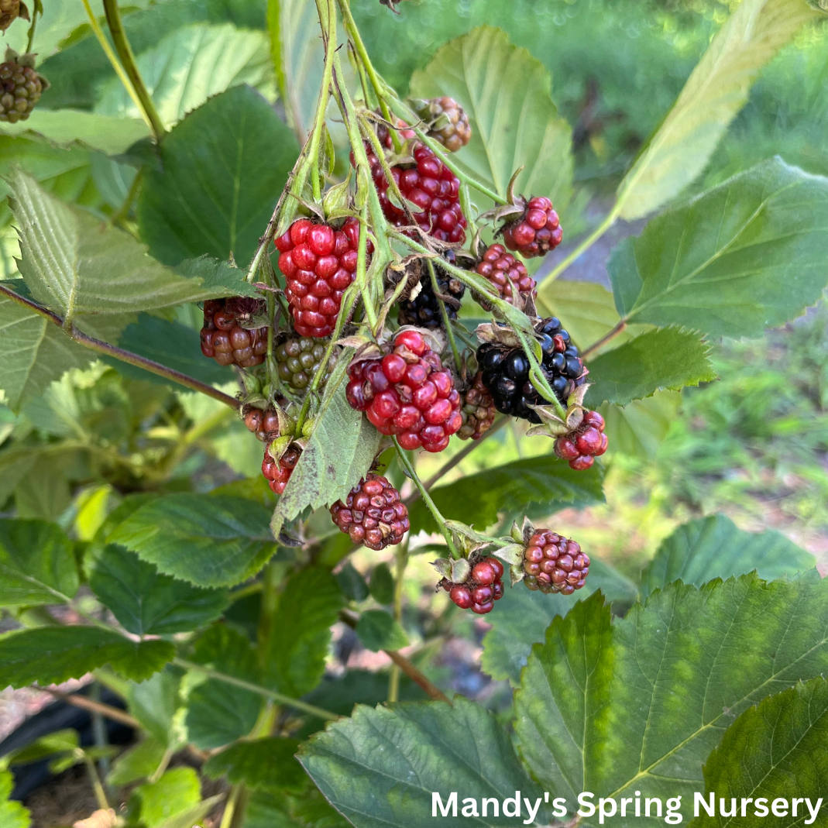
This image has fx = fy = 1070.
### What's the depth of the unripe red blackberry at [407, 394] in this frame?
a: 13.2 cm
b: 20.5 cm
b

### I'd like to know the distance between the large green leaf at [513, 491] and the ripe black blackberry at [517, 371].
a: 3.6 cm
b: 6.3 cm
b

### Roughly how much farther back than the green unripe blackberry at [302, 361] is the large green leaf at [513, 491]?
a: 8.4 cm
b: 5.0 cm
b

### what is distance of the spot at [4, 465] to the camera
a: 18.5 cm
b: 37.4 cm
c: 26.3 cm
b

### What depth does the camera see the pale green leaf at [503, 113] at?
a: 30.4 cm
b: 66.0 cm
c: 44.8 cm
a

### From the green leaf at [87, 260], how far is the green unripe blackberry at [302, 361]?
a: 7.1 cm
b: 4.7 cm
b

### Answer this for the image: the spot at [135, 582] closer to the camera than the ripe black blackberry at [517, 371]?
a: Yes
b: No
b

